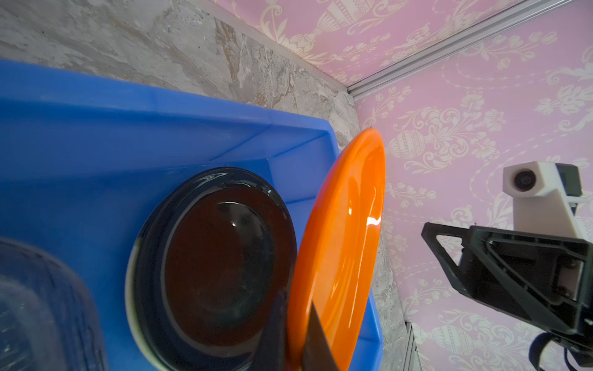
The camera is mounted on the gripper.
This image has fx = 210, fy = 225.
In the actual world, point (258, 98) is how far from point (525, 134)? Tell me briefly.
approx 62.6 cm
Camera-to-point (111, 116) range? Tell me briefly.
About 8.1 cm.
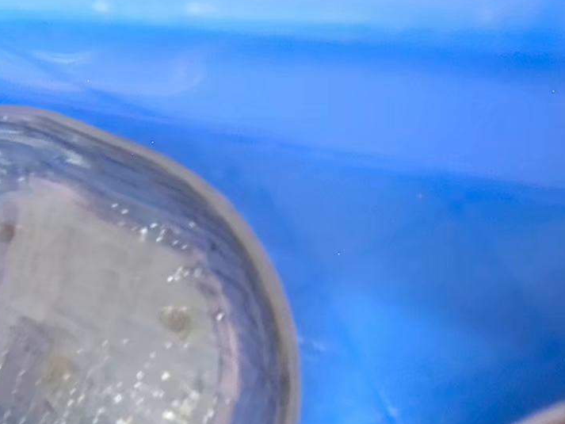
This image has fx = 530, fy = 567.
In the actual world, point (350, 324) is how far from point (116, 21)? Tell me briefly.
approx 10.4 cm
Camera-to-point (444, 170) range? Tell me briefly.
About 14.4 cm.
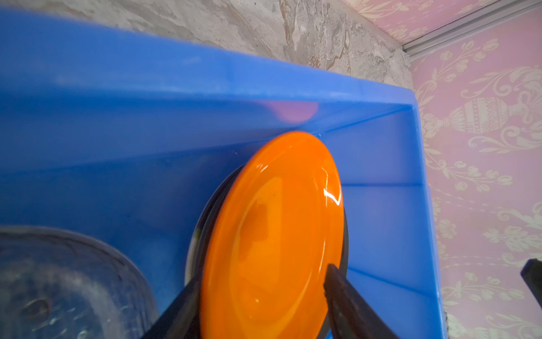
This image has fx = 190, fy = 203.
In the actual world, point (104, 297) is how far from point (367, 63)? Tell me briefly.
approx 42.2 cm
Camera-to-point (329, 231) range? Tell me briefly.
About 14.7 cm.
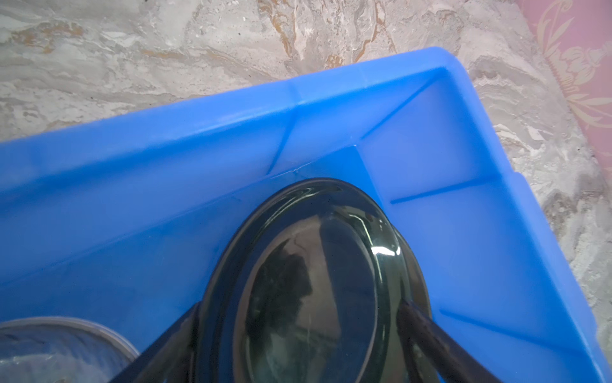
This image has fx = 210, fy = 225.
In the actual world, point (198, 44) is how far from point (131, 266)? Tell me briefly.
approx 16.4 cm
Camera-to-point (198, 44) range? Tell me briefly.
About 17.8 cm.
